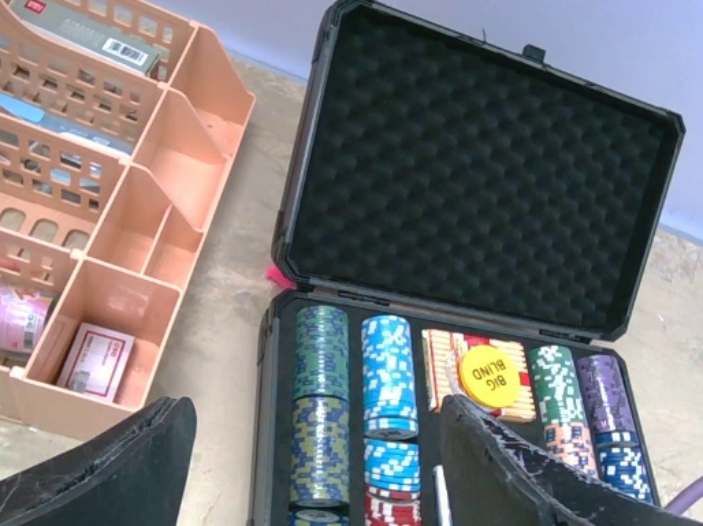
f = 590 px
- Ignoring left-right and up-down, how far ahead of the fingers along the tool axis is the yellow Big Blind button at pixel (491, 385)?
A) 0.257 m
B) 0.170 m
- B) 0.170 m
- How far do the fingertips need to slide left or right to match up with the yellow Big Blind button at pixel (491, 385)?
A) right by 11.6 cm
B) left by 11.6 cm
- A) right by 11.6 cm
